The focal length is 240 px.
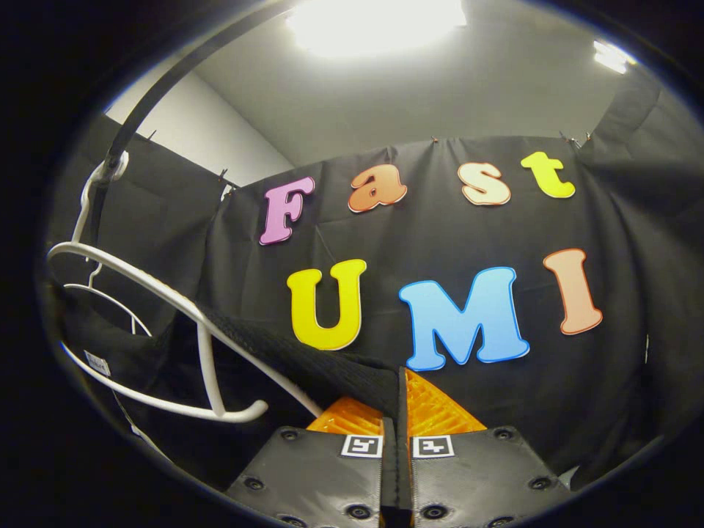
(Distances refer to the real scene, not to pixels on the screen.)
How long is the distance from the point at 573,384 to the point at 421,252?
0.653 metres

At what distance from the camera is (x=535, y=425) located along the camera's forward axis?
12.70 inches

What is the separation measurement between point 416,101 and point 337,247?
192.5cm

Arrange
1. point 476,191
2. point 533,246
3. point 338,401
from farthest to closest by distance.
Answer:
point 476,191, point 533,246, point 338,401

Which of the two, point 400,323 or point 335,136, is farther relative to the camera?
point 335,136

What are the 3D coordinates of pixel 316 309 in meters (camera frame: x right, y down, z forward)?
(-0.116, 0.159, 0.727)

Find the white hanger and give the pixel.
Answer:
(170, 297)

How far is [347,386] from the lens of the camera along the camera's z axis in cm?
10.5

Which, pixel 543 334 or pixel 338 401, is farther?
pixel 543 334

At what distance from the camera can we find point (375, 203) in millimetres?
832

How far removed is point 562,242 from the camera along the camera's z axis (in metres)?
0.494

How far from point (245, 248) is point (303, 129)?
6.074ft

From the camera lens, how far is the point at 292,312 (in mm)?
752

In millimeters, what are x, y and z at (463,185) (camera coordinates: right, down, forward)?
(383, -326, 726)

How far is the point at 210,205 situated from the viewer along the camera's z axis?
1086mm

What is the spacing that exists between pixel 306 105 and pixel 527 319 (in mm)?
2464

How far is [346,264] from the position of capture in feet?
2.488

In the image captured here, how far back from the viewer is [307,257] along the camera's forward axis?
2.720 feet
